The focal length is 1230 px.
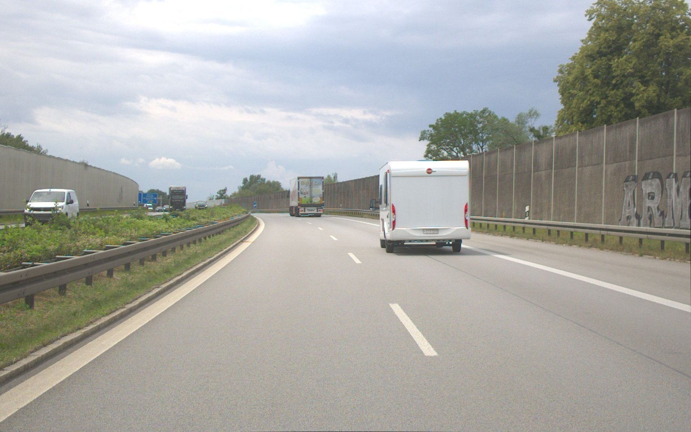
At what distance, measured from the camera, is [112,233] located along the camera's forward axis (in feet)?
77.2

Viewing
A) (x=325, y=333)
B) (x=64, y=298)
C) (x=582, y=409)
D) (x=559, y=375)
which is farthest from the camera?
(x=64, y=298)

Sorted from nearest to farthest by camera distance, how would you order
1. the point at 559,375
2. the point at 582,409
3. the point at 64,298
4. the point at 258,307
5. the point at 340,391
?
the point at 582,409, the point at 340,391, the point at 559,375, the point at 64,298, the point at 258,307

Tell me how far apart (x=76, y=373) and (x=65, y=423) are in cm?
258

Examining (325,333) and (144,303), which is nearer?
(325,333)

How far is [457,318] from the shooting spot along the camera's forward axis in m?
15.9

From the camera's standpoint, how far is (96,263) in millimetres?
16557

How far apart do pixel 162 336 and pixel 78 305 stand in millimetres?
2374

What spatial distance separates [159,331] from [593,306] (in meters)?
6.42

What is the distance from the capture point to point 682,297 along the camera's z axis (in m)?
18.8

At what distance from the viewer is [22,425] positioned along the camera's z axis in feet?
27.7

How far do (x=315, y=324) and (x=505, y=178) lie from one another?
51789 mm

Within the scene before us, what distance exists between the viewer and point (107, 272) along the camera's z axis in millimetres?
17482

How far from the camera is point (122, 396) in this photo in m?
9.66

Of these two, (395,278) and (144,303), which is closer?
(144,303)

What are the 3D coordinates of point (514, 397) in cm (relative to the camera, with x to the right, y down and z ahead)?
(134, 144, 961)

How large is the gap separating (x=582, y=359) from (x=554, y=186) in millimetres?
44216

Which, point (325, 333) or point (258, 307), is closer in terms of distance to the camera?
point (325, 333)

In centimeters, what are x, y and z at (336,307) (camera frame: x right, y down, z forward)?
(-9, 136, 1760)

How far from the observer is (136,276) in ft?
71.1

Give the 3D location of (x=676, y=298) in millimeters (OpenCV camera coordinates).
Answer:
(5027, 1303, 18595)

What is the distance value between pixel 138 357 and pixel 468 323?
15.5ft

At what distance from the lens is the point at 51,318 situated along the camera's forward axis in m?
14.2
